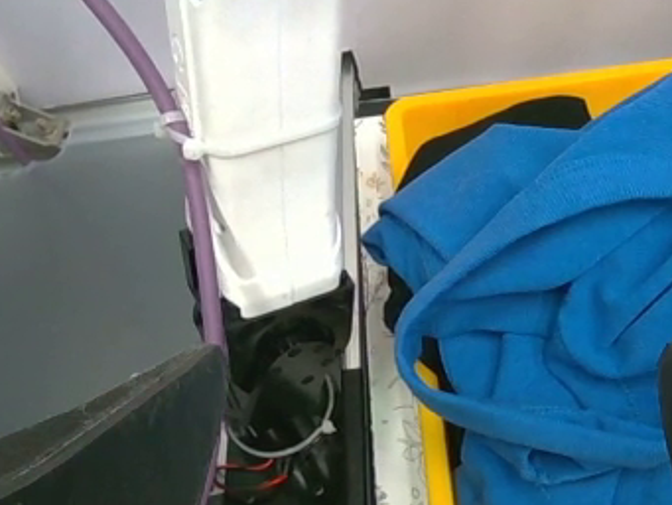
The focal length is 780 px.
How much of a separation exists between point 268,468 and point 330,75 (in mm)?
254

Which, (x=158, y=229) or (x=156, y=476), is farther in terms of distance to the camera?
(x=158, y=229)

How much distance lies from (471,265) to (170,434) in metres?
0.211

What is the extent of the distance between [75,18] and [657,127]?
0.475 metres

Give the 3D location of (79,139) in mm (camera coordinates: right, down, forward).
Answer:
(-208, -93, 671)

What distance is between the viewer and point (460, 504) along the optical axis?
36.6cm

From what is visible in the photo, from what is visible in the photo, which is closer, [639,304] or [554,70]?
[639,304]

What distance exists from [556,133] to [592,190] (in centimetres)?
5.7

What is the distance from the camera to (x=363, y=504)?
437 mm

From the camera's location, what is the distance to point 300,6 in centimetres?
25.5

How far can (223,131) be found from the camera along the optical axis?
0.285m

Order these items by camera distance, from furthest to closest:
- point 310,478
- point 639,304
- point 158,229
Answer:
point 158,229 → point 310,478 → point 639,304

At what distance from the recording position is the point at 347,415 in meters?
0.471

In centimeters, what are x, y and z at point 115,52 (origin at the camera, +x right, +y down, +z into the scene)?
(-17.5, -16.1, 65.4)

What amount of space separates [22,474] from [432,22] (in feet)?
1.948

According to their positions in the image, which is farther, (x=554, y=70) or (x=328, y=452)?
(x=554, y=70)

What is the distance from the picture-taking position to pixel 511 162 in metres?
0.353

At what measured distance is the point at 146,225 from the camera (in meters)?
0.600

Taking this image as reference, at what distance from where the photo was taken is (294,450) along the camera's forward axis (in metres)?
0.444

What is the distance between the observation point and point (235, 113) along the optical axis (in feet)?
0.918

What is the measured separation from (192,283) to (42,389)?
223mm

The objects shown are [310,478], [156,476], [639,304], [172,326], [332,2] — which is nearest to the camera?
[156,476]

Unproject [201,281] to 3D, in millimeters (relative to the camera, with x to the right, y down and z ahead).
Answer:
(-55, 12, 333)
